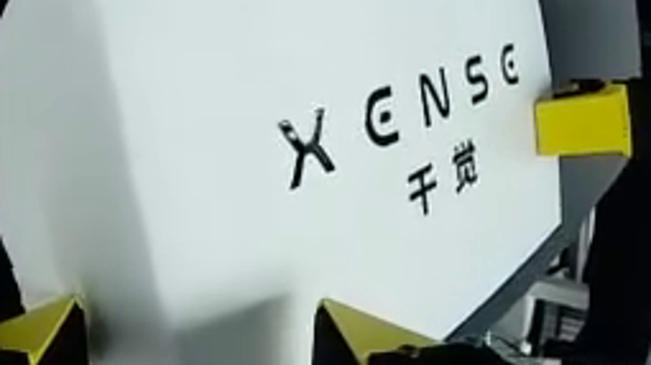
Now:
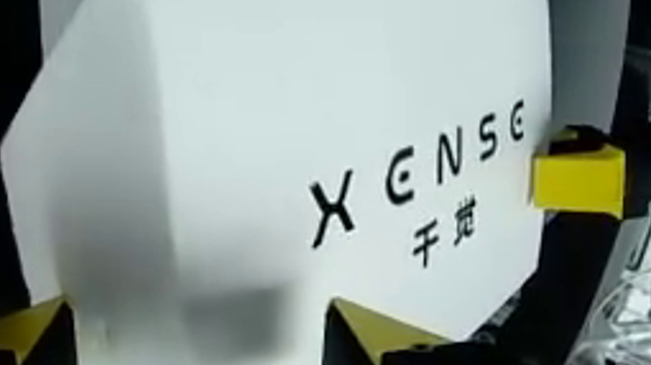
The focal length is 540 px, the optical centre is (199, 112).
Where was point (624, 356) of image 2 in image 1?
out of view
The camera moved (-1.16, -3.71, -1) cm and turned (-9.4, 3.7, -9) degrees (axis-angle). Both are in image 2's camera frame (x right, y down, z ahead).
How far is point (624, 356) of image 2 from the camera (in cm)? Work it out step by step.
Match in image 1: out of view, so can't triangulate
Depth ≈ 128.5 cm
